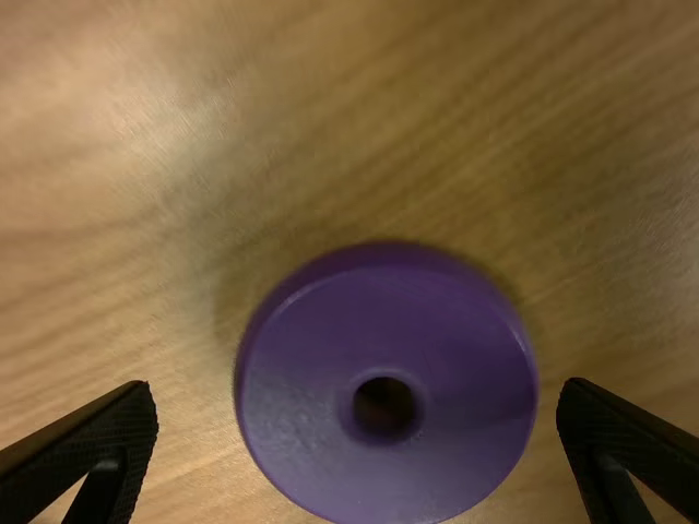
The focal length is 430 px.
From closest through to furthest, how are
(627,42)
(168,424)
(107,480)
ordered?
(107,480) < (627,42) < (168,424)

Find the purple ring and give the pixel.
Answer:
[459, 382]

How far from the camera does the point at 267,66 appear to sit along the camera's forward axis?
0.104 meters

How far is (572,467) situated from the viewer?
0.256 ft

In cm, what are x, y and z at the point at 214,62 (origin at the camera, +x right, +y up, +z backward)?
(-3.4, 4.8, -10.4)

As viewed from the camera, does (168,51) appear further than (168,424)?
No

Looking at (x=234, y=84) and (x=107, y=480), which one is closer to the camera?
(x=107, y=480)

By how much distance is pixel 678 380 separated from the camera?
0.122 metres

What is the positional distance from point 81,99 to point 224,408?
9.2 centimetres

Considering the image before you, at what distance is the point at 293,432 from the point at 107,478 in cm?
4.7

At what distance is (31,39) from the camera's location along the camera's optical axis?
0.103m

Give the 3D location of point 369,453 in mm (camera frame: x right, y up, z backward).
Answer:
(4, -48, -106)

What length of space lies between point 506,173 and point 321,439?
8.2cm

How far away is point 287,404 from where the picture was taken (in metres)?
0.104

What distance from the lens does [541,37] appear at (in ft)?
0.333

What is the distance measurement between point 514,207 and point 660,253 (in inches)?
1.65

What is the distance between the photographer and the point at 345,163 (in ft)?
0.358

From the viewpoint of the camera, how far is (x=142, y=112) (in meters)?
0.107
